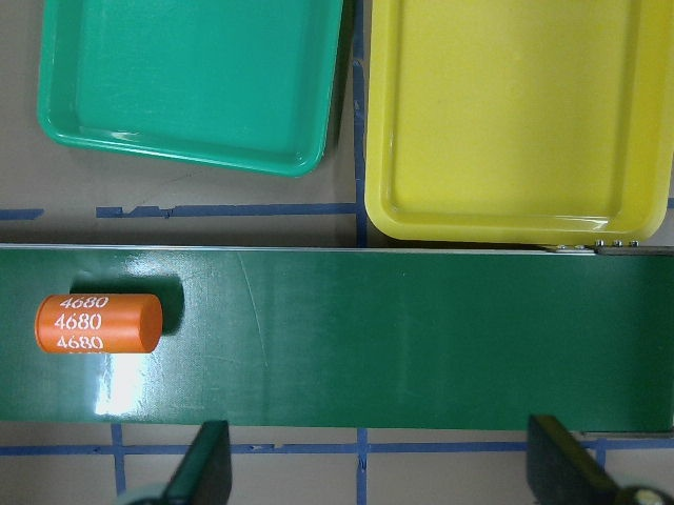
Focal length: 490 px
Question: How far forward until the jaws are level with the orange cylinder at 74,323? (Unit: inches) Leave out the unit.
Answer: 8.2

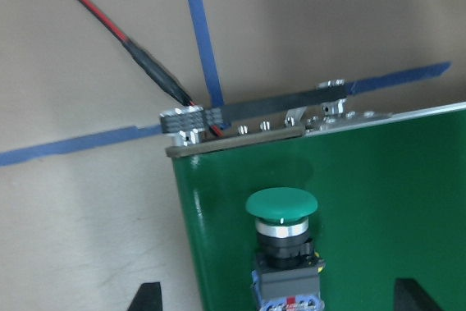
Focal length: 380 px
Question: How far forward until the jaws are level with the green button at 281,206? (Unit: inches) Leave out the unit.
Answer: 2.0

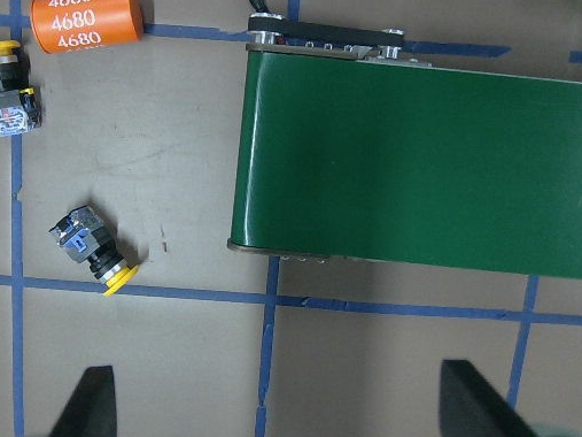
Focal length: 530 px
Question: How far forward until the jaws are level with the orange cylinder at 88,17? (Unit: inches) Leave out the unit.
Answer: 10.8

